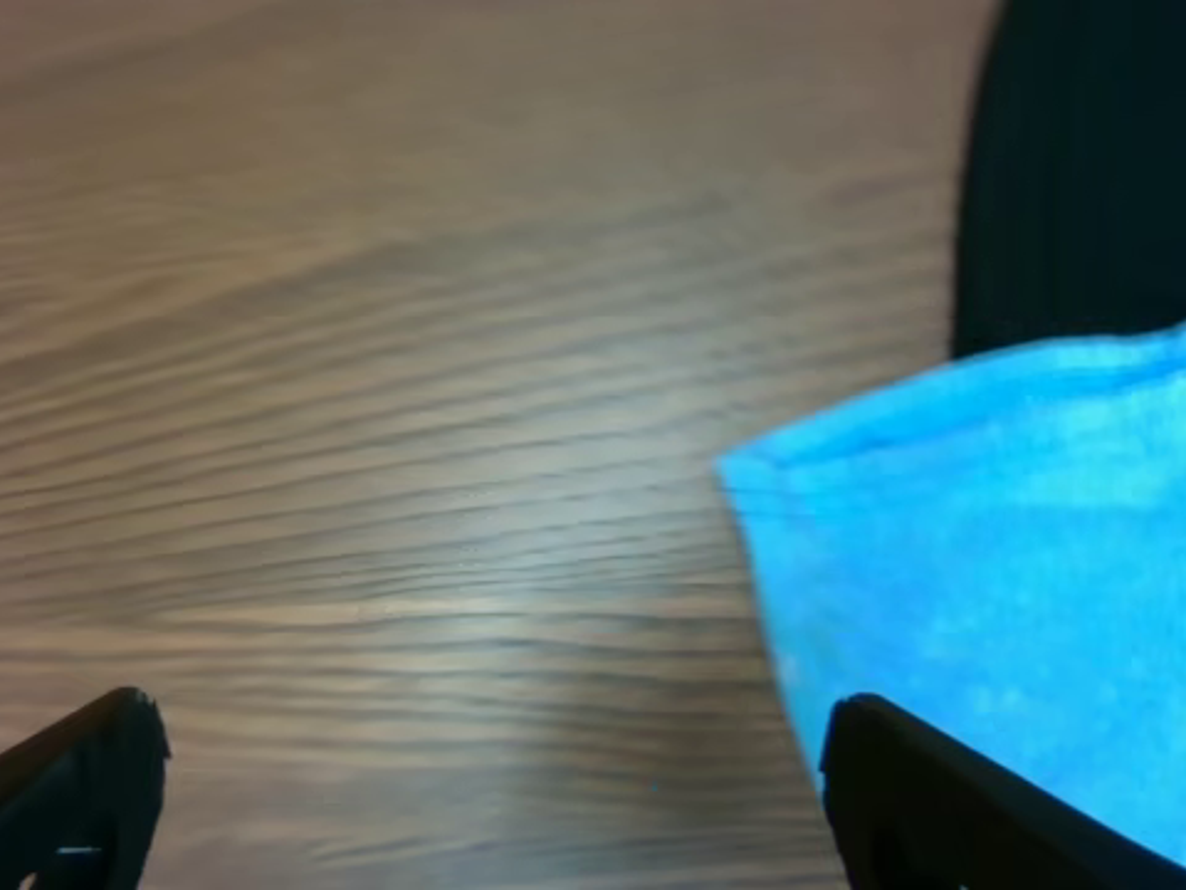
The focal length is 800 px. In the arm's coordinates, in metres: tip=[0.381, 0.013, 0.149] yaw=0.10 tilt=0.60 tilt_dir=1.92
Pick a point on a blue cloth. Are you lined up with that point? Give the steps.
Blue cloth: at (1019, 520)
Spot straight below the gripper: (576, 630)
Error right in the image ~ 0.123 m
Error up in the image ~ 0.032 m
Image right, in the arm's axes = (cos(yaw), sin(yaw)) = (cos(0.10), sin(0.10)) = (0.995, 0.100)
Image up, in the arm's axes = (-sin(yaw), cos(yaw)) = (-0.100, 0.995)
Move = error right * image right + error up * image up = 0.123 * (0.995, 0.100) + 0.032 * (-0.100, 0.995) = (0.119, 0.044) m
Goal = tip + move = (0.381, 0.013) + (0.119, 0.044) = (0.500, 0.057) m
Length of the move = sqrt(0.119**2 + 0.044**2) = 0.127 m
Lined up (within 0.02 m)? 0.127 >= 0.02, so no
